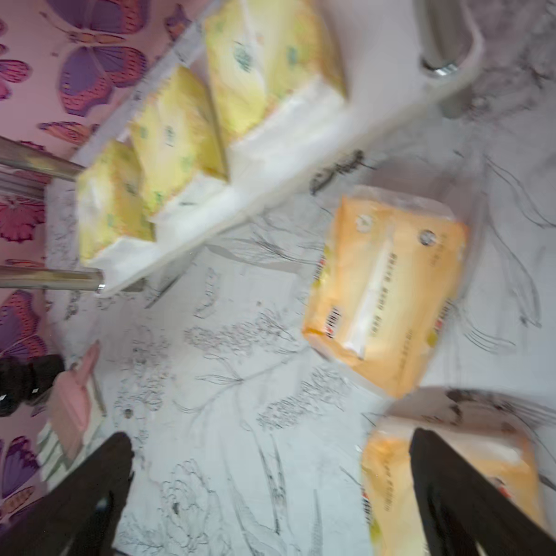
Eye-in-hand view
[request] If I wanted my jaws lined up with the pale yellow tissue pack at pixel (172, 130), how far would I slide sideways, in cm? No need to be exact. Just the number. Count right as positive.
[reply] -10
[request] Distance from the jaw tips to the pale yellow tissue pack at pixel (172, 130) along the approach axis, in cm? No need to be exact. Just the number.
[reply] 28
